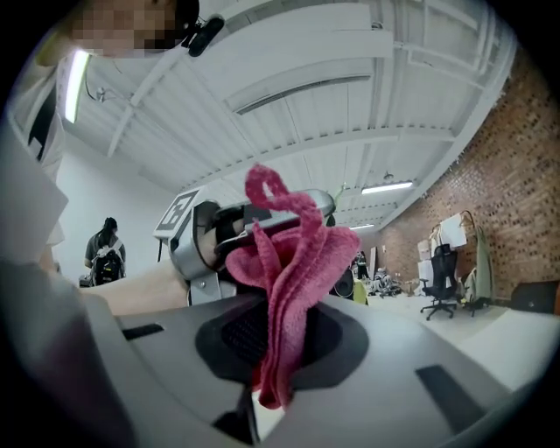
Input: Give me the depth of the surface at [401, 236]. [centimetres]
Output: 367 cm.
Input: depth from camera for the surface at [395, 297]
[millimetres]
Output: 2641 mm.
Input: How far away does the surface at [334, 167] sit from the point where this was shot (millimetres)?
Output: 2426 mm.
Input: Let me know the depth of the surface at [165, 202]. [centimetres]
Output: 235 cm.
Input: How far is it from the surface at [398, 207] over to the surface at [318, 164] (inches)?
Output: 140 in.
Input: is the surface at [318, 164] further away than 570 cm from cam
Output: No.
